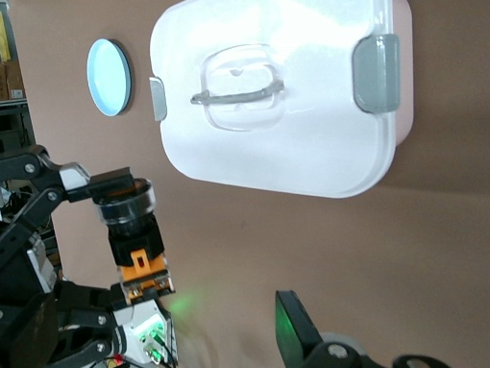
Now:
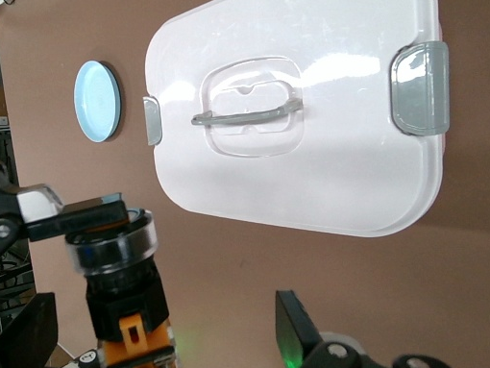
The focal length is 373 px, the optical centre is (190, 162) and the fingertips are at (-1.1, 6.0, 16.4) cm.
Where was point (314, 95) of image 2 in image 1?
[293, 78]
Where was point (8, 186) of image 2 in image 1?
[52, 166]
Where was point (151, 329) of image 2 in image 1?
[152, 258]
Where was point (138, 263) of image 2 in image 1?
[143, 216]
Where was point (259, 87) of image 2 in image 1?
[248, 70]
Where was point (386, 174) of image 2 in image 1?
[350, 145]
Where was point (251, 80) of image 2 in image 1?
[241, 63]
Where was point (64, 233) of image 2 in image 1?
[92, 197]
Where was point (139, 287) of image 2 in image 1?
[143, 231]
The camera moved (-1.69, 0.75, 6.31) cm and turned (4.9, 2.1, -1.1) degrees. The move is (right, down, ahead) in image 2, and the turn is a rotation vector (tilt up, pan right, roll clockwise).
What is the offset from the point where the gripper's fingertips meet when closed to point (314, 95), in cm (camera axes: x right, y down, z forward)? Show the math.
In image 1: (293, 78)
Lens distortion: small
With the camera's turn undone = (293, 78) rotated by (-4.9, -2.1, 1.1) degrees = (278, 113)
Disparity in x = 278 - 314 = -36 px
Pixels from centre = 278 - 190 = 88 px
Depth = (focal length · move right - pixels from centre · move ahead) / disparity = (373 · (-1.69) - 88 · 6.31) / (-36) = (-630.37 - 555.28) / (-36) = -1185.65 / (-36) = 32.9 cm
Right of the camera = (x - centre x) · depth / focal length = (314 - 190) · 32.9 / 373 = 10.9 cm
Down from the camera = (y - centre y) · depth / focal length = (95 - 162) · 32.9 / 373 = -5.9 cm
From the fingertips = (right, down, depth) - fingertips = (10.9, -5.9, 32.9) - (-1.1, 6.0, 16.4) = (12.0, -11.9, 16.5) cm
Between the fingers? no
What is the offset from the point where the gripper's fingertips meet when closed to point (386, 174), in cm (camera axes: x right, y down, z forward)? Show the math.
In image 1: (350, 145)
Lens distortion: small
With the camera's turn undone = (350, 145) rotated by (-4.9, -2.1, 1.1) degrees = (334, 180)
Disparity in x = 334 - 386 = -52 px
Pixels from centre = 334 - 190 = 144 px
Depth = (focal length · move right - pixels from centre · move ahead) / disparity = (373 · (-1.69) - 144 · 6.31) / (-52) = (-630.37 - 908.64) / (-52) = -1539.01 / (-52) = 29.6 cm
Right of the camera ≈ 15.7 cm
Down from the camera ≈ 0.9 cm
From the fingertips = (right, down, depth) - fingertips = (15.7, 0.9, 29.6) - (-1.1, 6.0, 16.4) = (16.8, -5.1, 13.2) cm
Between the fingers? no
